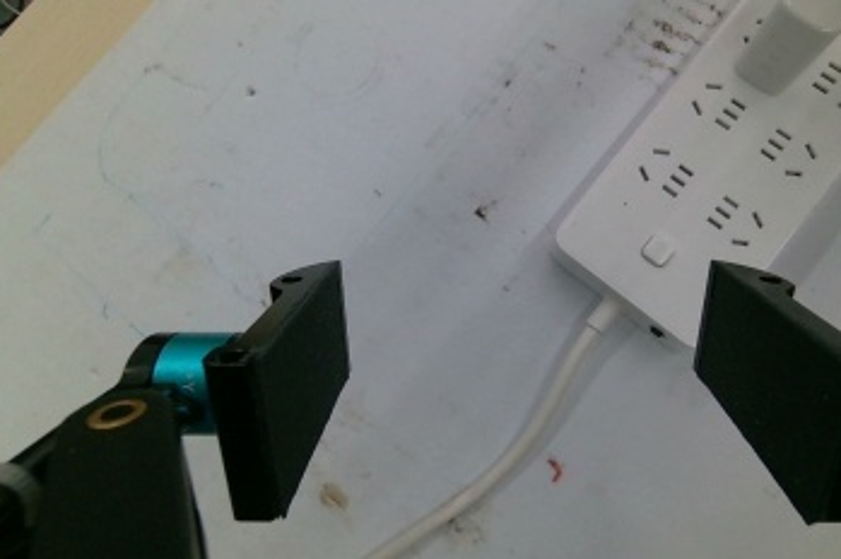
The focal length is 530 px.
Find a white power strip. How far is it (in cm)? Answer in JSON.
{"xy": [712, 189], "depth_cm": 24.3}
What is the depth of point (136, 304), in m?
0.290
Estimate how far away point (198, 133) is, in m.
0.302
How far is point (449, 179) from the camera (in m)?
0.284
